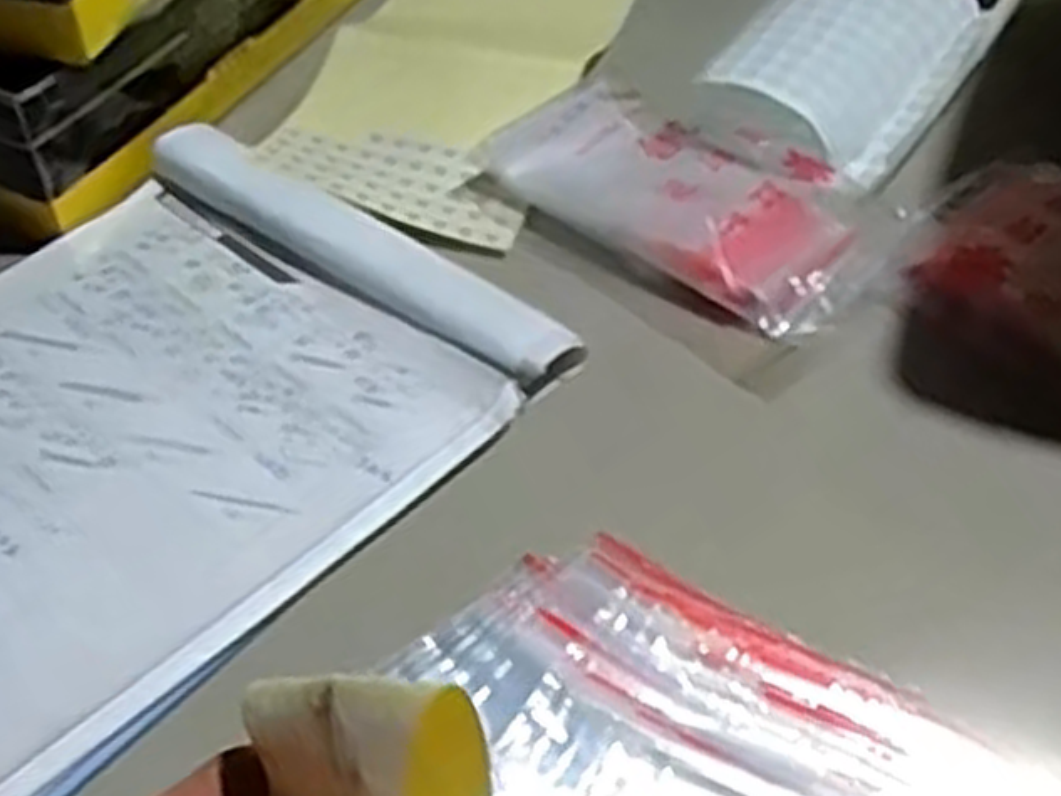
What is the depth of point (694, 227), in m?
0.52
